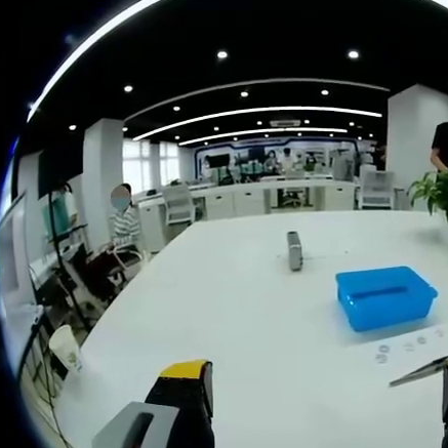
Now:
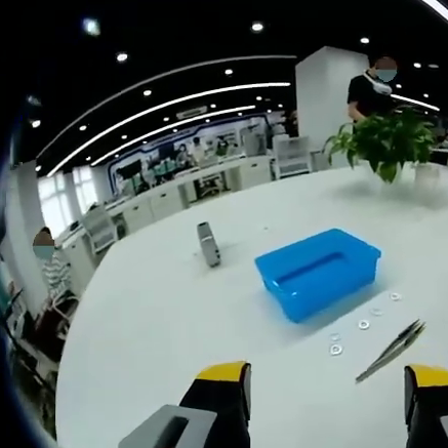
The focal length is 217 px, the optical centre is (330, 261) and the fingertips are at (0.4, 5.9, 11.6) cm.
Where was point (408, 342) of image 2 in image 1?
[438, 369]
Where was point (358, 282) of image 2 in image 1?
[413, 314]
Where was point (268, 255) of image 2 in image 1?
[347, 274]
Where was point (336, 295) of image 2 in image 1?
[394, 320]
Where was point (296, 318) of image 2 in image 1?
[358, 329]
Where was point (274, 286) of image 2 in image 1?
[346, 300]
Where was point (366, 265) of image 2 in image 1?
[423, 301]
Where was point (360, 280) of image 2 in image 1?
[415, 312]
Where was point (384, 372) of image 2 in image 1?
[413, 385]
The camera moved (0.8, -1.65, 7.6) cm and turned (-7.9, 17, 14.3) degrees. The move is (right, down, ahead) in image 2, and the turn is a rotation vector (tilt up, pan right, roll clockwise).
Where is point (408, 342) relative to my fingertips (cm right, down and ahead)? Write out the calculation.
Match in image 1: (438, 369)
Lens distortion: too large to triangulate
Depth by eye ≈ 24.9 cm
Right of the camera ≈ 9.9 cm
Down from the camera ≈ 10.4 cm
From the fingertips = (right, down, depth) - fingertips = (9.9, 10.4, 24.9) - (0.4, 5.9, 11.6) = (9.5, 4.5, 13.3) cm
Between the fingers? no
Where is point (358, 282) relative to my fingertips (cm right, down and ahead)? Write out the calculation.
Match in image 1: (413, 314)
Lens distortion: too large to triangulate
Depth by eye ≈ 33.1 cm
Right of the camera = (x - centre x) * depth / focal length = (358 - 330) * 33.1 / 217 = 4.3 cm
Down from the camera = (y - centre y) * depth / focal length = (282 - 261) * 33.1 / 217 = 3.2 cm
From the fingertips = (right, down, depth) - fingertips = (4.3, 3.2, 33.1) - (0.4, 5.9, 11.6) = (3.9, -2.7, 21.5) cm
Between the fingers? no
